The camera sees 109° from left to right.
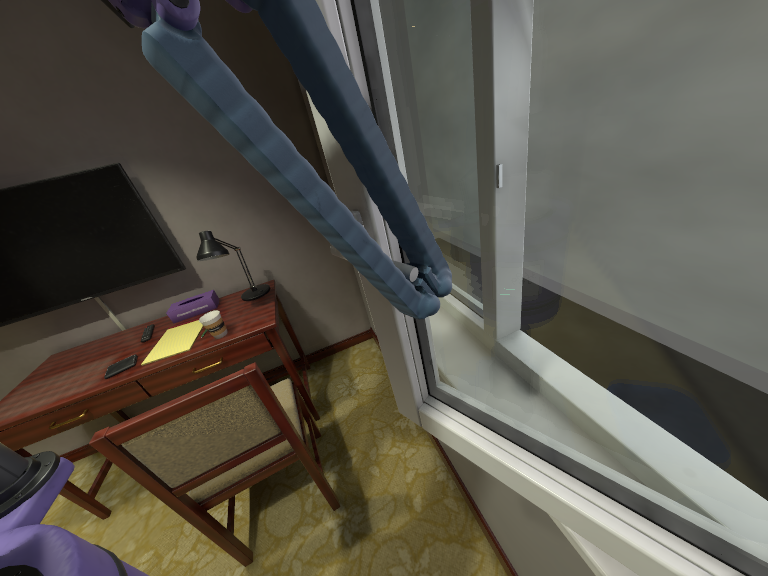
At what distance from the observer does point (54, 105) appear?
1.181m

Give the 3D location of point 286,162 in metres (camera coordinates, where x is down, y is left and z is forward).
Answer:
(-0.079, 0.061, 0.173)

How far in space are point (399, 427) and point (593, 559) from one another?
125.8cm

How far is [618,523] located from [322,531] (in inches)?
51.13

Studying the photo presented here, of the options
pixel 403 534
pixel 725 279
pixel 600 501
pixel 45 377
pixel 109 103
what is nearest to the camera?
pixel 600 501

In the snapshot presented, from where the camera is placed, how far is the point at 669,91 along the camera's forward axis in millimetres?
1445

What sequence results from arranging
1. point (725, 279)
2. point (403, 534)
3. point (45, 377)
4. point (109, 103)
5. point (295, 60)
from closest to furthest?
point (295, 60), point (403, 534), point (109, 103), point (45, 377), point (725, 279)

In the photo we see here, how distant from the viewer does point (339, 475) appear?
1.391 m

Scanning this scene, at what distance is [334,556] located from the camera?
3.684ft

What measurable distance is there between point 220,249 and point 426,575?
61.25 inches

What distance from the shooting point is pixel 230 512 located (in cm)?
117.2

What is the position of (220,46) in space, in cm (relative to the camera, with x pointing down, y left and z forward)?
(-112.5, 76.2, 128.5)

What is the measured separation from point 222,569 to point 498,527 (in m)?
1.158

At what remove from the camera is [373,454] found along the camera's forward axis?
4.742 ft

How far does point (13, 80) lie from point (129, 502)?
2048mm

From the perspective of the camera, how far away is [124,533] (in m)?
1.370

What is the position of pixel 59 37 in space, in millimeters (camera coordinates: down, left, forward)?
(-1011, 1310, 1114)

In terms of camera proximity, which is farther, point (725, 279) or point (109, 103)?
point (725, 279)

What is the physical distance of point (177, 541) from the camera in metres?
1.290

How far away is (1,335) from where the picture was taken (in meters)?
1.431

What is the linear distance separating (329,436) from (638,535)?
1522 millimetres

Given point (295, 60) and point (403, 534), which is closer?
point (295, 60)

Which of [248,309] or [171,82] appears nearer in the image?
[171,82]
